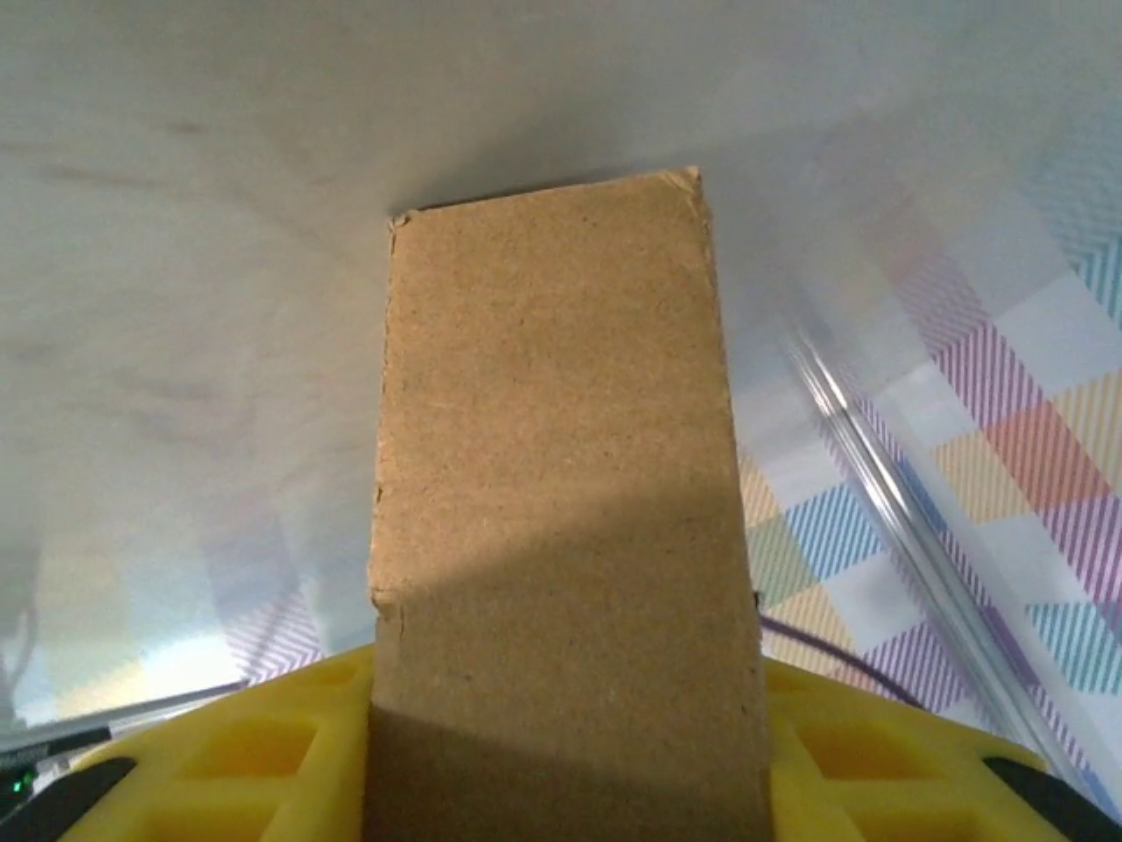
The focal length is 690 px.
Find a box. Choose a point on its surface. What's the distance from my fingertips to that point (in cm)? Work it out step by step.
Where the fingertips would meet: pixel (557, 684), depth ≈ 9.3 cm
Box: pixel (570, 674), depth ≈ 6.9 cm
Ahead = object depth - fingertip depth = 6.9 - 9.3 = -2.4 cm
Right of the fingertips ≈ 0.1 cm
Down from the fingertips ≈ -1.0 cm
Straight-line distance = √(ahead² + right² + down²) = √((-2.4)² + 0.1² + (-1.0)²) = 2.6 cm
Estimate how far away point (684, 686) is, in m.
0.07
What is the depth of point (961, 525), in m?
0.72
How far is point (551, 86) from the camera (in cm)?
8.2
